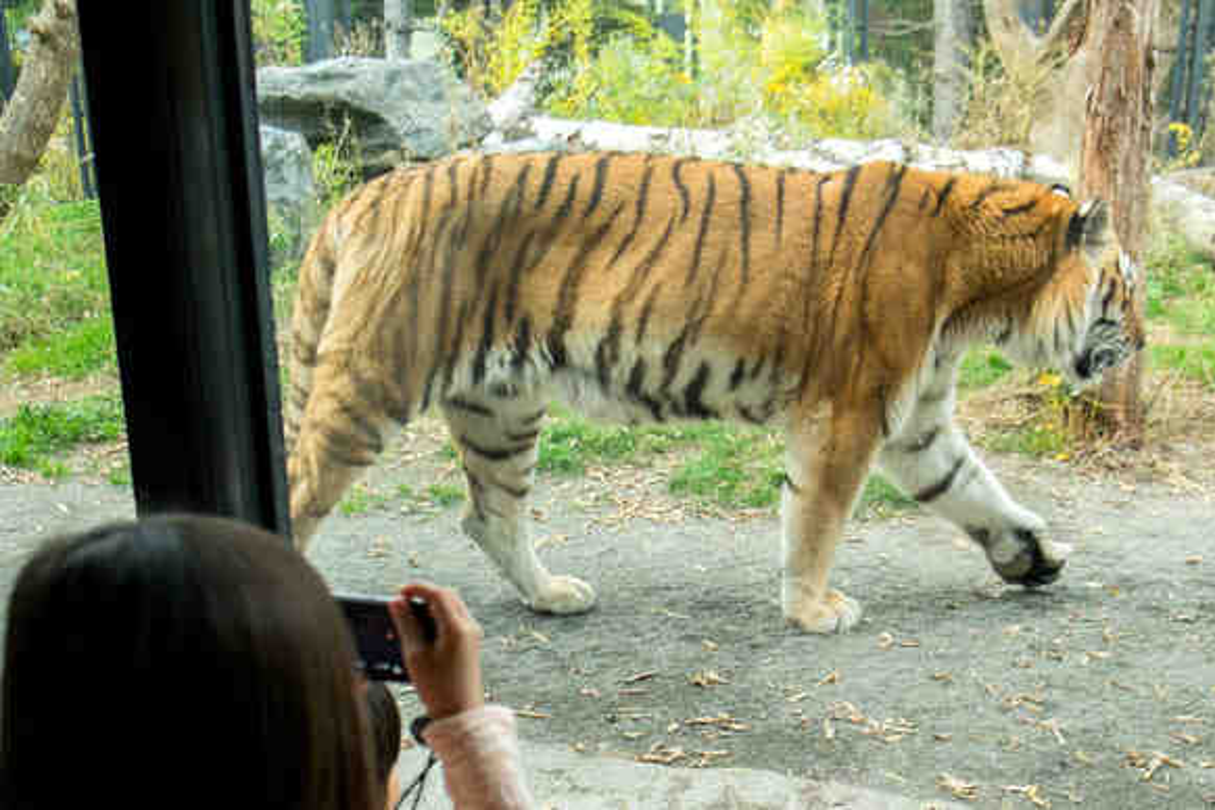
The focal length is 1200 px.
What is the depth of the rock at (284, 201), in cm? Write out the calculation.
Edge pixels: (277, 126), (293, 259)
True span ≈ 26.0 cm
Apparent span = √((293 − 277)² + (259 − 126)²) = 134 px
Depth = focal length × true span / apparent span = 1200 × 26.0 / 134 = 232.8 cm
